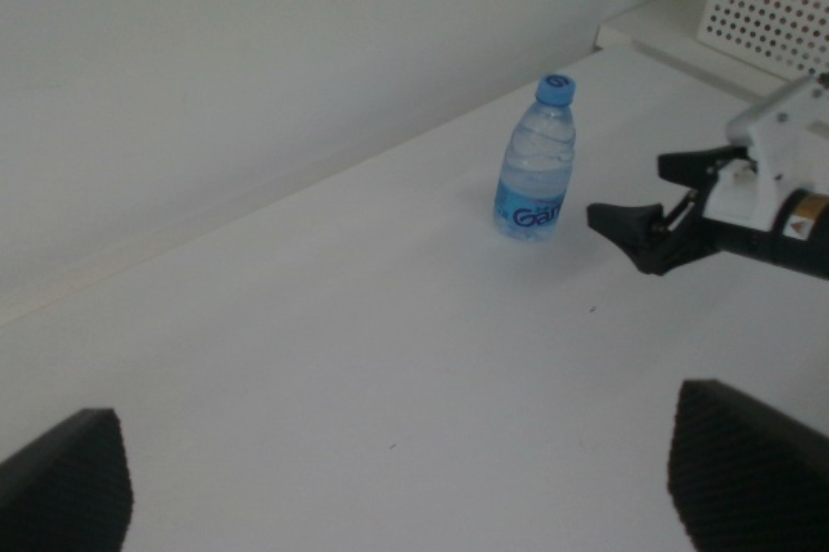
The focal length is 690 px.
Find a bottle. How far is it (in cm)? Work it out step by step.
Location: (536, 161)
Endpoints: (519, 238), (560, 74)
Apparent size = sqrt((560 - 519)**2 + (238 - 74)**2) = 169 px
Real size ~ 15.4 cm
Depth = focal length * real size / apparent size = 690 * 15.4 / 169 = 62.9 cm
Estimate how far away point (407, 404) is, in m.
0.546
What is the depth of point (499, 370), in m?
0.566
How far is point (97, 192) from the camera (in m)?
0.640
